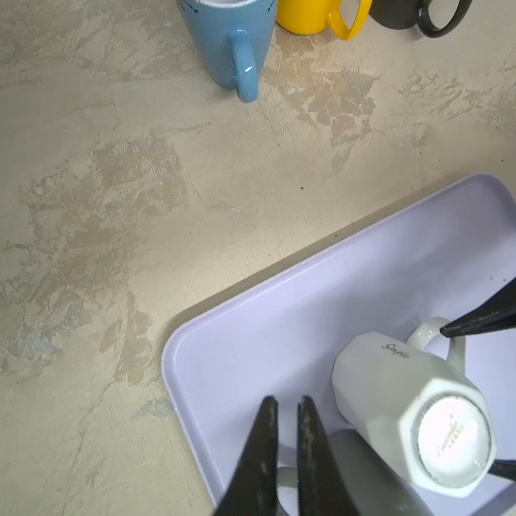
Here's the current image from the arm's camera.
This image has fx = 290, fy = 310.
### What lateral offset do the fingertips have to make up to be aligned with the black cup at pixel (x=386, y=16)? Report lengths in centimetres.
right by 10.4

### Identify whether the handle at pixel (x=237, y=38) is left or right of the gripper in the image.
left

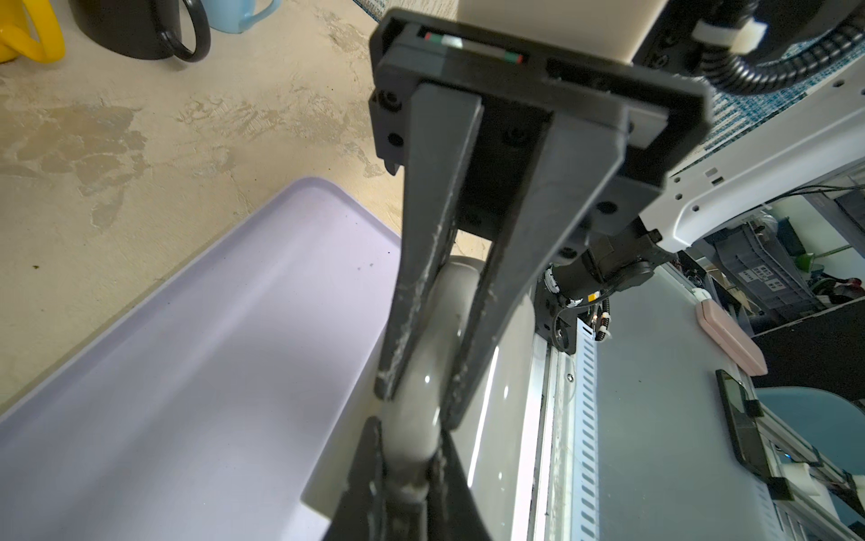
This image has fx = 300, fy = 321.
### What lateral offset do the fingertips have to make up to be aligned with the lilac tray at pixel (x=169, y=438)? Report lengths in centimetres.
left by 15.1

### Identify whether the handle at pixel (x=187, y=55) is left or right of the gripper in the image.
left

